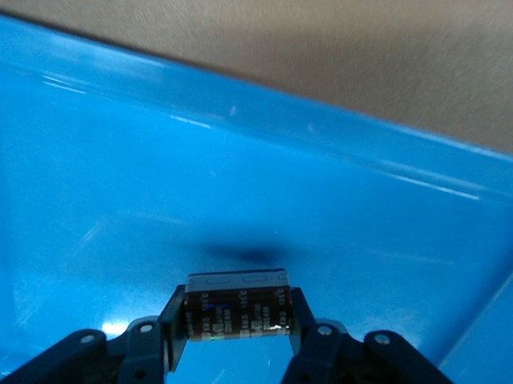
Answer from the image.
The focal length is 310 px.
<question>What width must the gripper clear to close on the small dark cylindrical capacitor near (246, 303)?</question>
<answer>29 millimetres</answer>
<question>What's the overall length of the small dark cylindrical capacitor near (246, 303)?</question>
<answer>47 millimetres</answer>
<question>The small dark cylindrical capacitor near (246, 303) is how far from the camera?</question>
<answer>137 millimetres</answer>
